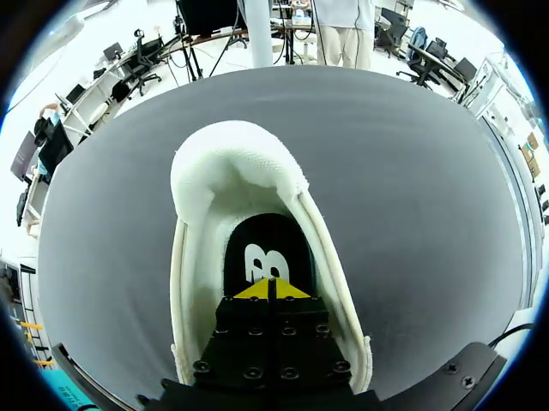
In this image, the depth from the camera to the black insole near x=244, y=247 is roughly 0.11 m.
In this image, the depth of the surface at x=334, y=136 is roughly 0.20 m.
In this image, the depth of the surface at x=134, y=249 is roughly 0.16 m.
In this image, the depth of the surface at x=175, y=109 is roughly 0.24 m.
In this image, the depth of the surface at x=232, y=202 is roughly 0.09 m.
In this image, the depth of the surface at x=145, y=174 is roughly 0.20 m.
